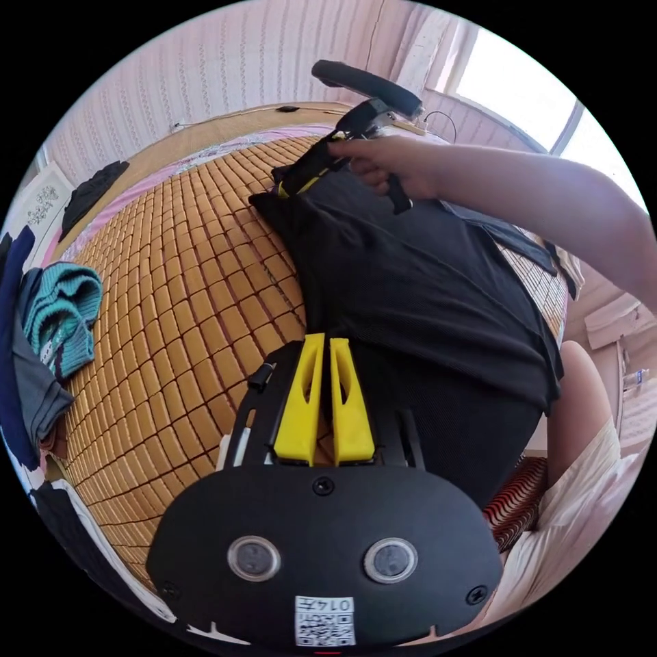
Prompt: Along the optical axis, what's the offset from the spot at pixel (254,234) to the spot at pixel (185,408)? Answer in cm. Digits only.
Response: -7.4

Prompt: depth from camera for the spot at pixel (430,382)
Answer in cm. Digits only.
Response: 16.3

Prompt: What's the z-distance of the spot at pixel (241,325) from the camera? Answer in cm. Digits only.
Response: 16.8

